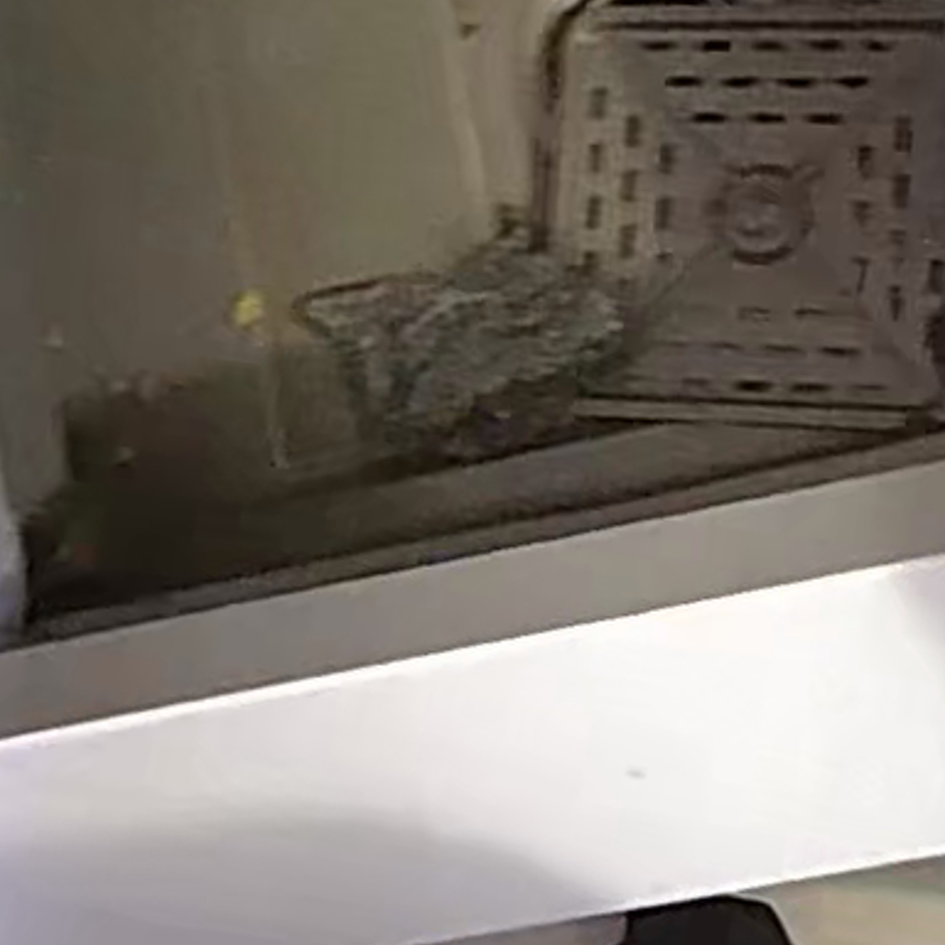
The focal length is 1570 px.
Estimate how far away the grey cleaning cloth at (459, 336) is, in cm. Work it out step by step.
Endpoints: (344, 391), (624, 309)
True size ~ 10.9 cm
Apparent size = sqrt((624 - 344)**2 + (391 - 309)**2) = 292 px
Depth = focal length * true size / apparent size = 1570 * 10.9 / 292 = 58.6 cm
